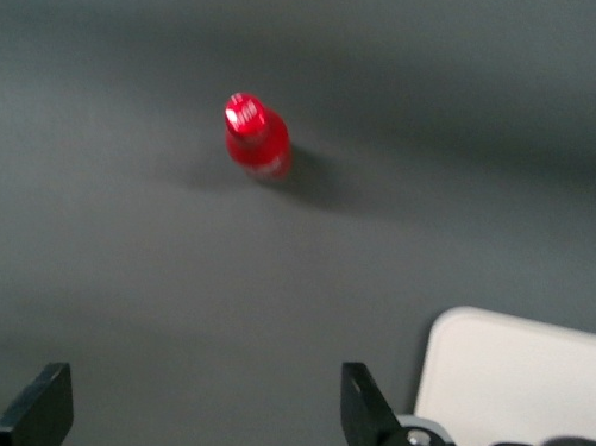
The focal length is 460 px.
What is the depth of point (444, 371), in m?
0.448
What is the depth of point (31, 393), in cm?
12.0
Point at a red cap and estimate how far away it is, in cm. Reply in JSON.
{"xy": [244, 111], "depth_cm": 30.3}
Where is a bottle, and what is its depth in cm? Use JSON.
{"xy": [257, 140], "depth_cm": 31.9}
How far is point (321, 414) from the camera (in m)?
0.461
